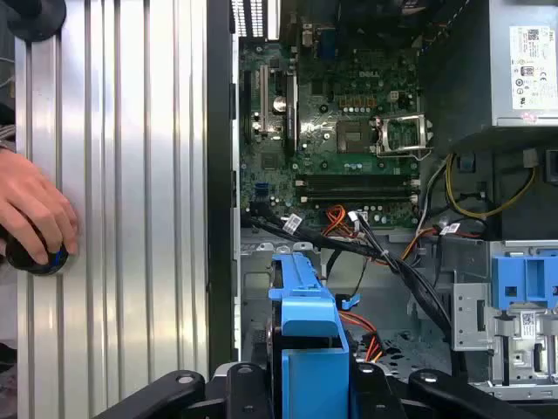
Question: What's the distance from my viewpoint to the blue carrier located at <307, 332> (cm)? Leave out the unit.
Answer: 11.0

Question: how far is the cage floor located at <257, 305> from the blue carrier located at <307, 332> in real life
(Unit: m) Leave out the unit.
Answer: 0.363

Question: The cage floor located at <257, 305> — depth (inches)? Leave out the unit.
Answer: 18.2

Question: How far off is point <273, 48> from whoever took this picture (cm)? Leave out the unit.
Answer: 45.6

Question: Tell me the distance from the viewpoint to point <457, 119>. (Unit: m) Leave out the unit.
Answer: 0.375

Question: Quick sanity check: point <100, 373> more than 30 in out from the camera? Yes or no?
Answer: no

